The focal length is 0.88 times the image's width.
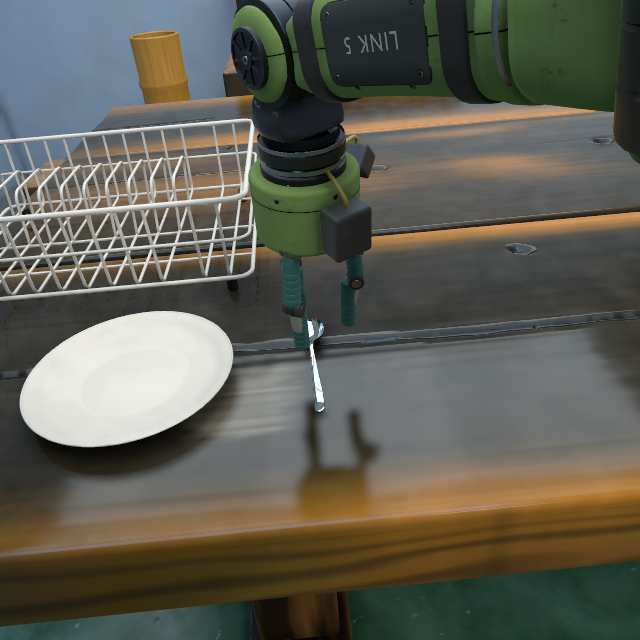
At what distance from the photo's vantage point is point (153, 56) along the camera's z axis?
6.996 ft

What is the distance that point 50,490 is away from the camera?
1.493 ft

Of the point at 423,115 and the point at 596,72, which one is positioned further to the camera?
the point at 423,115

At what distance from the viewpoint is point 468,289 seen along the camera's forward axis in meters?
0.659

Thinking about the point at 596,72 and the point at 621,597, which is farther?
the point at 621,597

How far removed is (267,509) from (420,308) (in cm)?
30.0

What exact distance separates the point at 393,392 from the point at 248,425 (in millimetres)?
135

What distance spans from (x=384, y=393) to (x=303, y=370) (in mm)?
86

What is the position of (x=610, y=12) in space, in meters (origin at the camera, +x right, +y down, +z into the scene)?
(0.090, -0.095, 0.175)

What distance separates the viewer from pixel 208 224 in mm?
860

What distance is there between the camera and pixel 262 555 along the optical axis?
0.423 m

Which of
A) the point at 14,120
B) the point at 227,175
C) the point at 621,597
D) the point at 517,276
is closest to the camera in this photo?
the point at 517,276

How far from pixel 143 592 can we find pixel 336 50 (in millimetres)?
407

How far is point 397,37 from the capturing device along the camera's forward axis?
0.262m

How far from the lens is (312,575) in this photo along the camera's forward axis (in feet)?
1.451

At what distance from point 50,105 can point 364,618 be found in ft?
9.730

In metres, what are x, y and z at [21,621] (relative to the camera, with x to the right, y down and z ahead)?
(-0.237, 0.240, 0.451)

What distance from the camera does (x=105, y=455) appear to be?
48.3 cm

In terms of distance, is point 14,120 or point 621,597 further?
point 14,120

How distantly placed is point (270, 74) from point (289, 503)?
0.984 ft

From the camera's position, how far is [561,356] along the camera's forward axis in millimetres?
549

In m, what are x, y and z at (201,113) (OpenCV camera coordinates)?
(-0.296, -0.516, 1.417)

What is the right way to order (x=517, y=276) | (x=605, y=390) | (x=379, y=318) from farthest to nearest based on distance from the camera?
(x=517, y=276), (x=379, y=318), (x=605, y=390)
